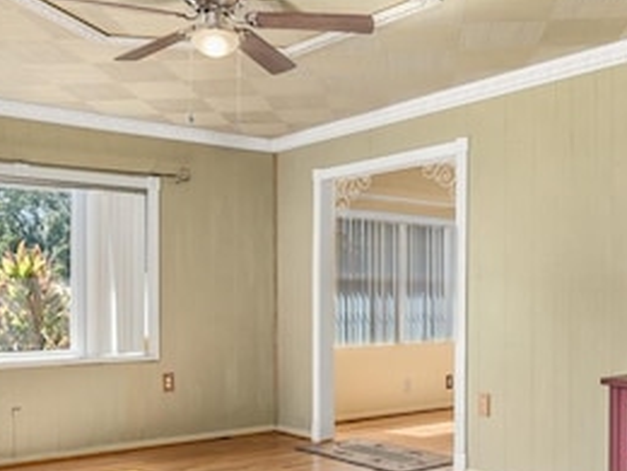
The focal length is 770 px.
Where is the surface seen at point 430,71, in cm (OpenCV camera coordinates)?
(71, -98, 464)

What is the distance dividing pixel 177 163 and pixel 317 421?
7.81ft

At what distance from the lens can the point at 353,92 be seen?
5160mm

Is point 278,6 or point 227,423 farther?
point 227,423

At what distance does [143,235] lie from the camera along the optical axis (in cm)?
607

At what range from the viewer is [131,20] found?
387cm

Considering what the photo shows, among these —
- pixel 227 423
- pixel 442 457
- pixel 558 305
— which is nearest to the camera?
pixel 558 305

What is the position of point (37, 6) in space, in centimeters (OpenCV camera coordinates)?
(-126, -105, 367)

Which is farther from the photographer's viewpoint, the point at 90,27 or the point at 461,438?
the point at 461,438

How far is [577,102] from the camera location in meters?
4.37

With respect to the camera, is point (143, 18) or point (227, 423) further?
point (227, 423)

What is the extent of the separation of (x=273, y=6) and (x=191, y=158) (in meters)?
2.90

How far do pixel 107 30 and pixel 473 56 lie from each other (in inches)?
77.9

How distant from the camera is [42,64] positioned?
4.59 m

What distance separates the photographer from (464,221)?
502 centimetres

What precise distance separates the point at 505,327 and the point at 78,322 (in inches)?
125

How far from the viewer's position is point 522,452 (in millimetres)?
4533

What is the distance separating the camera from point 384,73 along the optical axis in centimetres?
470

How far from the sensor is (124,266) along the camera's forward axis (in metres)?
5.96

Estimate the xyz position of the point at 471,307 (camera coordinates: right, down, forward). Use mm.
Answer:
(1042, 479, 4946)

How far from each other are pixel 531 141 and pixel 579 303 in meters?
1.03

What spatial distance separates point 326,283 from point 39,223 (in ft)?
7.37

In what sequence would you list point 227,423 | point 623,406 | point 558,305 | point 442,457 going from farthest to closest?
point 227,423, point 442,457, point 558,305, point 623,406
